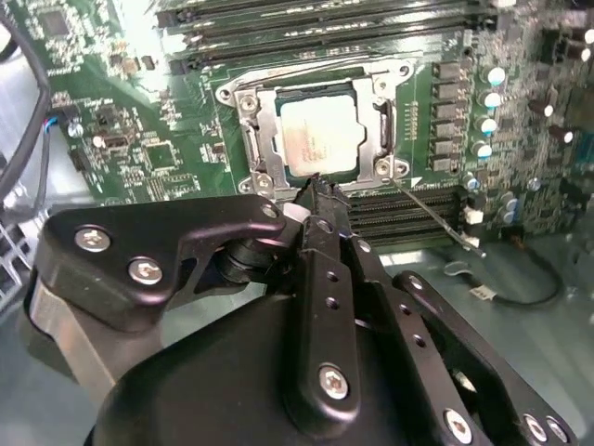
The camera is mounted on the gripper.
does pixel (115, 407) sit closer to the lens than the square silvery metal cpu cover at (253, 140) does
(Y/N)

Y.

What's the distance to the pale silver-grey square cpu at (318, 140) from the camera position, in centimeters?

About 20.1 cm.

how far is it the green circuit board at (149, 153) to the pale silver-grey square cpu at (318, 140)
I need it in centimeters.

About 9.8 cm.

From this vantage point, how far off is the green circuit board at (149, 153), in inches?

About 8.4 in.

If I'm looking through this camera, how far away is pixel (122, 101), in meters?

About 0.196 m.

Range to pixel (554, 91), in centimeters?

About 19.2 cm.

